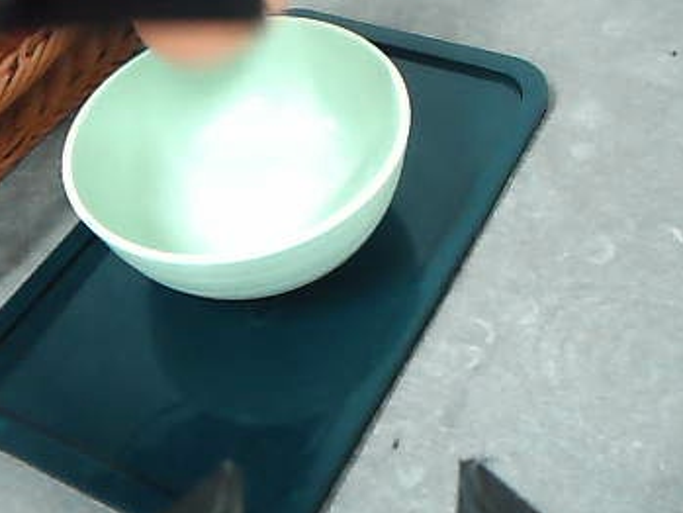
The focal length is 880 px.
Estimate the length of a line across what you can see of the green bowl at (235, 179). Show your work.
Real size ≈ 12.6 cm
Edges: (75, 210), (408, 120)
Apparent size = √((408 - 75)² + (210 - 120)²) = 345 px
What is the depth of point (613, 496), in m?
0.30
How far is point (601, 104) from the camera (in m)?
0.41
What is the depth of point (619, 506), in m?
0.29
